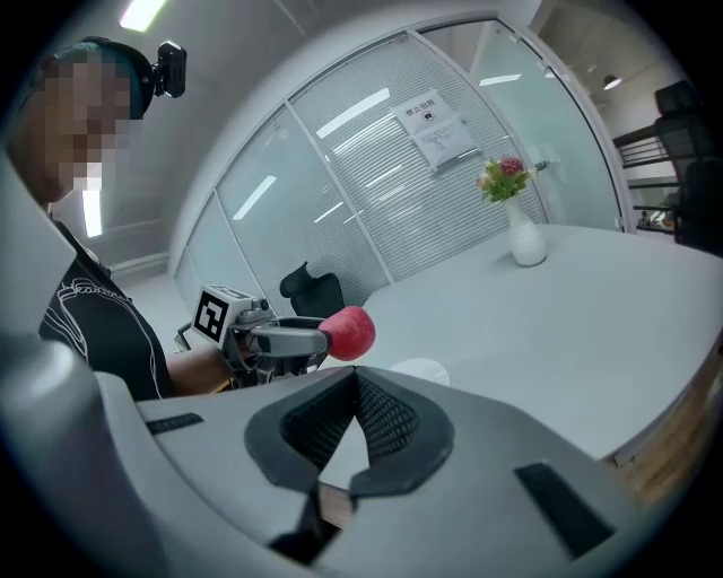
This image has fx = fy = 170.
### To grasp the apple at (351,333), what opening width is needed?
I'd put it at 2.4 in.

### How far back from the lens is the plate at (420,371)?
About 12.1 in from the camera.

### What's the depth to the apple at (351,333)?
Somewhere near 7.9 in.

